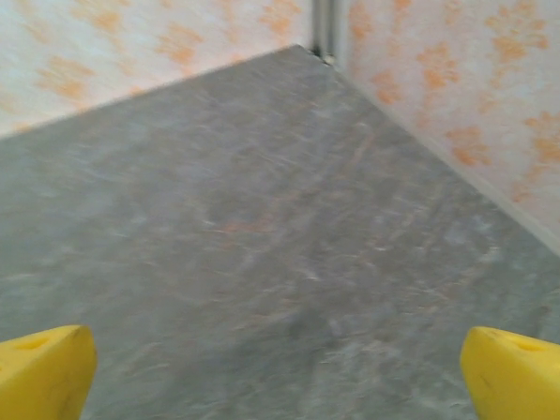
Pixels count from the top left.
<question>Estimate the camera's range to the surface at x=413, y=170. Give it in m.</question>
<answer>around 0.337 meters</answer>
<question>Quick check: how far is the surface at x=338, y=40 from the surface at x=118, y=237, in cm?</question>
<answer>around 39.9 centimeters</answer>
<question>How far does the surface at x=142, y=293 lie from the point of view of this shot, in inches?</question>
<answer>around 10.8 inches</answer>
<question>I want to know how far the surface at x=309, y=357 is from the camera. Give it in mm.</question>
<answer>around 236 millimeters</answer>
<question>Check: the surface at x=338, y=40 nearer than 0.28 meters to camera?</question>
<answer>nope</answer>
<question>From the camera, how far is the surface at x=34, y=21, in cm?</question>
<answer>around 37.8 centimeters</answer>
